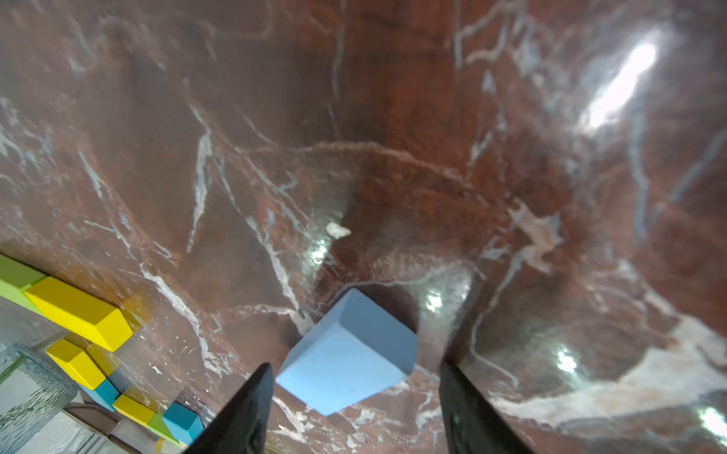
Measured from the camera, the point at <556, 231> is 0.058 meters away.
Of the point at <308, 375> and the point at <131, 299>, the camera is farther from the point at <131, 299>.
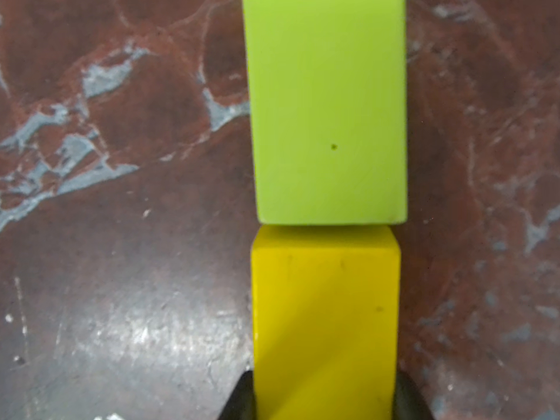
Measured from the camera, the point at <128, 399> is 0.119 meters away.
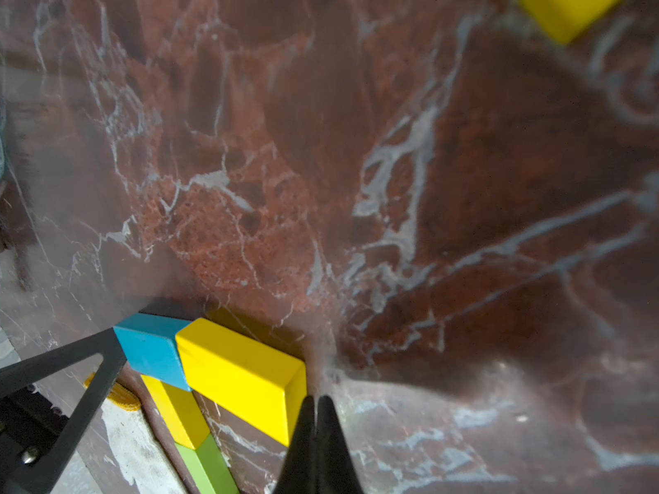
Measured from the camera, the point at <455, 272> is 0.072 meters away.
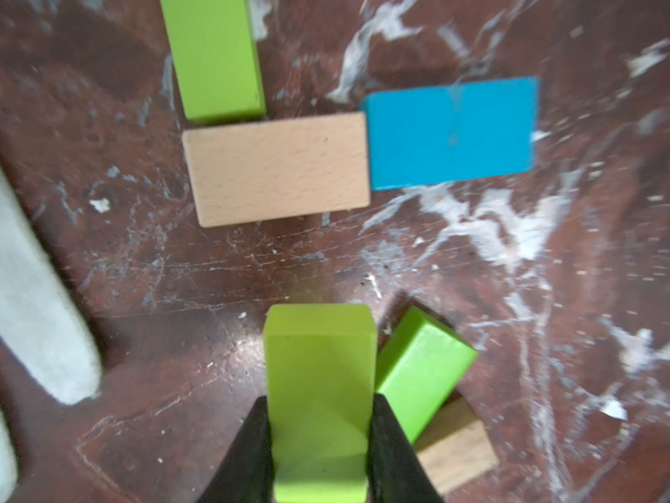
Measured from the camera, the point at <258, 285> is 0.116 meters away.
